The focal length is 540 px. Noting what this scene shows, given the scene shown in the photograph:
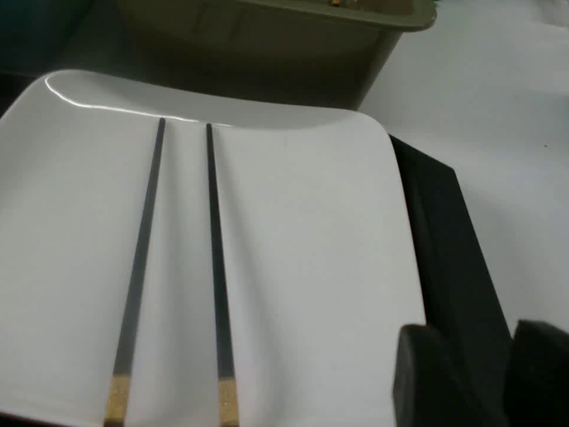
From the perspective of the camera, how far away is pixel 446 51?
0.50m

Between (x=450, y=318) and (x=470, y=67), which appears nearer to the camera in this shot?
(x=450, y=318)

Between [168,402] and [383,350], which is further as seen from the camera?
[383,350]

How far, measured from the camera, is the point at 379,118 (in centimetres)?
40.2

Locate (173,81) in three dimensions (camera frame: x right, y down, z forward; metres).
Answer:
(-0.079, -0.093, 0.383)

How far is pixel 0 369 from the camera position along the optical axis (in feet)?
0.68

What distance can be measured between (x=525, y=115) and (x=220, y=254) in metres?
0.30

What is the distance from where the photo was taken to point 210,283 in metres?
0.26

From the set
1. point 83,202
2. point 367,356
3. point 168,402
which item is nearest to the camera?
point 168,402

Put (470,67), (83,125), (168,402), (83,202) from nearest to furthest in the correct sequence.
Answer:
(168,402) → (83,202) → (83,125) → (470,67)

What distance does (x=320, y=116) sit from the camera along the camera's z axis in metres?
0.36

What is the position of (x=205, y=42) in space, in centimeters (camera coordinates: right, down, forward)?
(-5.1, -10.9, 34.8)

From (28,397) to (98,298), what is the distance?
0.05 meters

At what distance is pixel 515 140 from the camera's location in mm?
407

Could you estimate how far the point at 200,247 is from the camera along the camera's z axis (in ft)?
0.89

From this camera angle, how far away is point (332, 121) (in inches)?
14.02

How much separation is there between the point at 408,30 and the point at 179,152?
0.15 metres

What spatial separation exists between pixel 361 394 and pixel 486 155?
8.96 inches

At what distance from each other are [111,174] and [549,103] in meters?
0.36

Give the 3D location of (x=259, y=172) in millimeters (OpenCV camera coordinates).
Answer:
(-15, -25, 320)

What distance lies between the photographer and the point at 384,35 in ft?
1.09

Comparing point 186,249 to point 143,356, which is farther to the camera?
point 186,249

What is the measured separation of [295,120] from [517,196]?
0.506 ft
